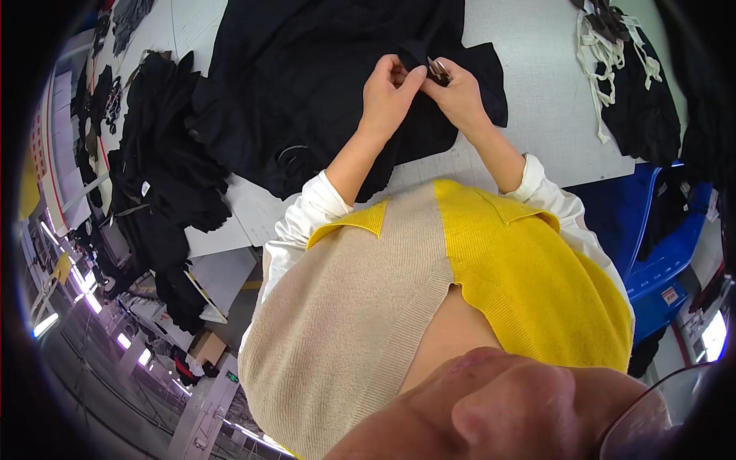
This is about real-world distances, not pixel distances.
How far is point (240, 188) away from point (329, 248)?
19.01 inches

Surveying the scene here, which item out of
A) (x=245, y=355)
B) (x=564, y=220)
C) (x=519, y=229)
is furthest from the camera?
(x=564, y=220)

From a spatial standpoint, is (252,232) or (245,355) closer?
(245,355)

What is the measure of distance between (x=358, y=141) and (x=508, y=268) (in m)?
0.219

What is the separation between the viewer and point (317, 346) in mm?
172

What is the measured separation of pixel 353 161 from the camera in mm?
284

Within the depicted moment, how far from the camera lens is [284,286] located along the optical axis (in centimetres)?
20.3

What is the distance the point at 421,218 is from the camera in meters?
0.262

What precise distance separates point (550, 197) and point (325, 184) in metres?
0.318

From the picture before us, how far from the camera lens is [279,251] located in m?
0.288

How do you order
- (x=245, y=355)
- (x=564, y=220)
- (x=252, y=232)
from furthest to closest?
(x=252, y=232) > (x=564, y=220) > (x=245, y=355)

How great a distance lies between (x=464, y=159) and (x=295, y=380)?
470 millimetres

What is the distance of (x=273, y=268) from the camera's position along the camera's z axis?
0.273 m

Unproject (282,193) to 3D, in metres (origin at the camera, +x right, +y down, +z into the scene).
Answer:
(-0.201, -0.061, 0.448)

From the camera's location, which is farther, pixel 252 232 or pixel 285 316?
pixel 252 232

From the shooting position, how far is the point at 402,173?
0.493 m

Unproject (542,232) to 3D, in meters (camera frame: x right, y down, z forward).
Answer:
(0.171, 0.010, 0.206)

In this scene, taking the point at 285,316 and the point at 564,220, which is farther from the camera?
the point at 564,220

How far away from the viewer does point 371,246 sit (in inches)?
9.38

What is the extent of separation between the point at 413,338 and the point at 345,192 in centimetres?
20.5

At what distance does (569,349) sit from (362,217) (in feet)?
0.836

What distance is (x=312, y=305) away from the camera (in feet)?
0.617

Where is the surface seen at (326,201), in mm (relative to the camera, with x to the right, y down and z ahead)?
(-70, -27, 299)
